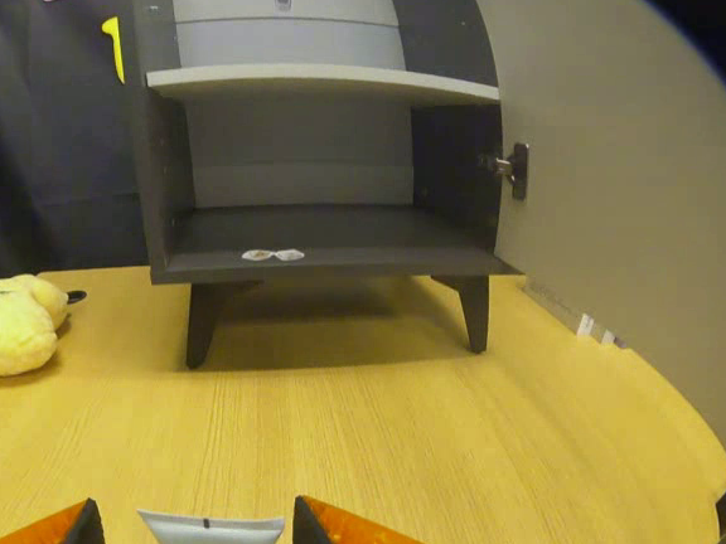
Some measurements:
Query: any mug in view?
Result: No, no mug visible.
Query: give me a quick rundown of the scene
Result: A small dark cabinet on legs stands on a pale wooden surface with its door open to the right. A yellow plush-looking item sits at the left, and a dark cloth hangs behind. Orange and black gripper parts and a white item show at the bottom edge.
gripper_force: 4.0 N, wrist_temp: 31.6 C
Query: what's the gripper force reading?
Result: 4.0 N
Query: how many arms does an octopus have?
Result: Eight
Query: Work out how far the wooden table seen at x=395, y=432 is from the spot at x=493, y=455.
Result: 8.9 centimeters.
Query: How much is the distance from the spot at x=314, y=430 to the spot at x=248, y=340?
Result: 16.4 centimeters.
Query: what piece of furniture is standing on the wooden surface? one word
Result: Cabinet
Query: What's nearer the camera in this picture, the wooden table seen at x=395, y=432 or the spot at x=248, y=340?
Result: The wooden table seen at x=395, y=432.
